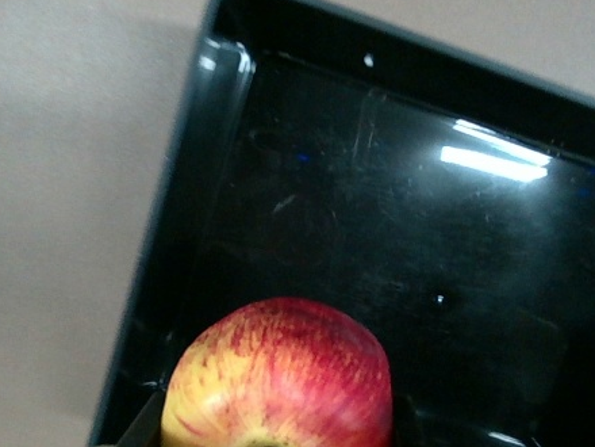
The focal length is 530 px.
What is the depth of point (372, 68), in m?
0.258
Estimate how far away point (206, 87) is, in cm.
22.5
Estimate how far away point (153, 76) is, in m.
0.300
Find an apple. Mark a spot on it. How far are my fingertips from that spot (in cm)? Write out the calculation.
Where the fingertips would meet: pixel (281, 435), depth ≈ 16.4 cm
Apple: pixel (277, 413), depth ≈ 12.6 cm
Forward = object depth − fingertip depth = 12.6 − 16.4 = -3.8 cm
Right of the fingertips ≈ 0.2 cm
Down from the fingertips ≈ -2.0 cm
Distance = √(forward² + right² + down²) = √((-3.8)² + 0.2² + (-2.0)²) = 4.3 cm
